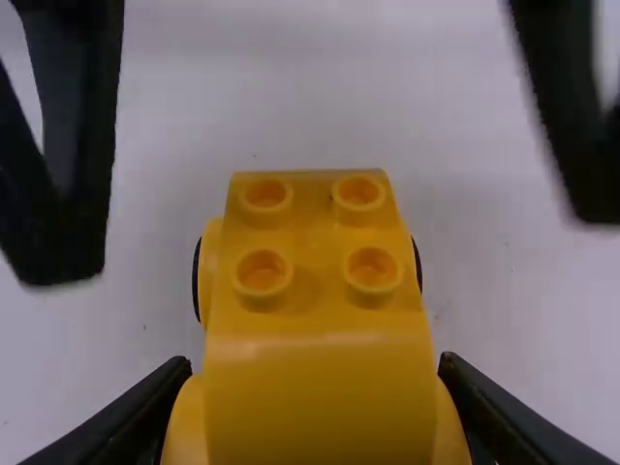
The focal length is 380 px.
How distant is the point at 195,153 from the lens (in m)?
0.172

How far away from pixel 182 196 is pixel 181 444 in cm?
10.7

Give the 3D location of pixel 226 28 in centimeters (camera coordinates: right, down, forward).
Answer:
(-5.9, -14.5, 26.2)

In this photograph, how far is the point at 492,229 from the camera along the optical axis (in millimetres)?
145

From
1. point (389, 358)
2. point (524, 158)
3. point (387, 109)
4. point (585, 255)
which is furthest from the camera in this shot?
point (387, 109)

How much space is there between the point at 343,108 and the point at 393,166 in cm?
5.0

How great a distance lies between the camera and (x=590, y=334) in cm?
11.7

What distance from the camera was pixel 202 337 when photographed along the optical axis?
115 millimetres

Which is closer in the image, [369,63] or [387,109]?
[387,109]

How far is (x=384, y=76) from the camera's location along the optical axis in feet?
0.726

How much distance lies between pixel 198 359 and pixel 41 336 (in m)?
0.049

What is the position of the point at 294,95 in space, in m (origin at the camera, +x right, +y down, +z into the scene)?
(-0.009, -0.077, 0.205)

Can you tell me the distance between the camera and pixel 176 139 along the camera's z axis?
178 mm

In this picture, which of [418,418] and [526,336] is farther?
[526,336]

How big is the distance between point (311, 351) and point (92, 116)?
5.6 centimetres

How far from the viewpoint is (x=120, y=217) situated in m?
0.146

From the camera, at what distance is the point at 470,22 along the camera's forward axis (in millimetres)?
276

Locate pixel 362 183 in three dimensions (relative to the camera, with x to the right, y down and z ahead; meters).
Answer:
(0.010, -0.011, 0.075)

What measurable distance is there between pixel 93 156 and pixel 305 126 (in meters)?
0.133

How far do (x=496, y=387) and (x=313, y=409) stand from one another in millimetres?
40

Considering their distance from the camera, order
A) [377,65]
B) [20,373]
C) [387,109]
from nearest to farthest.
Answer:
[20,373]
[387,109]
[377,65]

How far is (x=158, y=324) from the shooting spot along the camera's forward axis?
117mm

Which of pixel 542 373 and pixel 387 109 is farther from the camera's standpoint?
pixel 387 109
